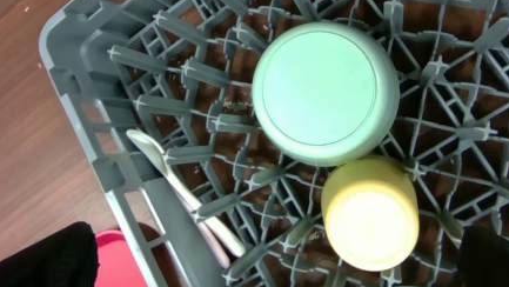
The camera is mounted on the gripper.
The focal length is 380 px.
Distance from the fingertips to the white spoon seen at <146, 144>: 11.3 inches.
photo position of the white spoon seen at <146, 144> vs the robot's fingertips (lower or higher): Higher.
